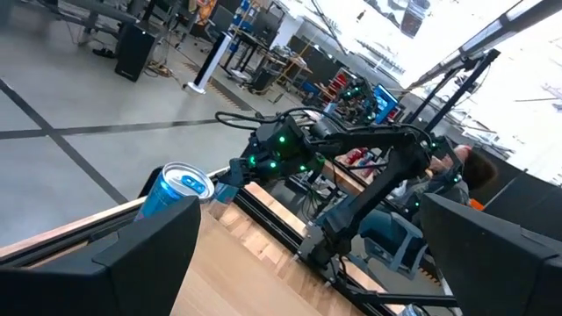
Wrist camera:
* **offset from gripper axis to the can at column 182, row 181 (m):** 0.105 left, 0.054 down
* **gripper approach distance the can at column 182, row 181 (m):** 0.147
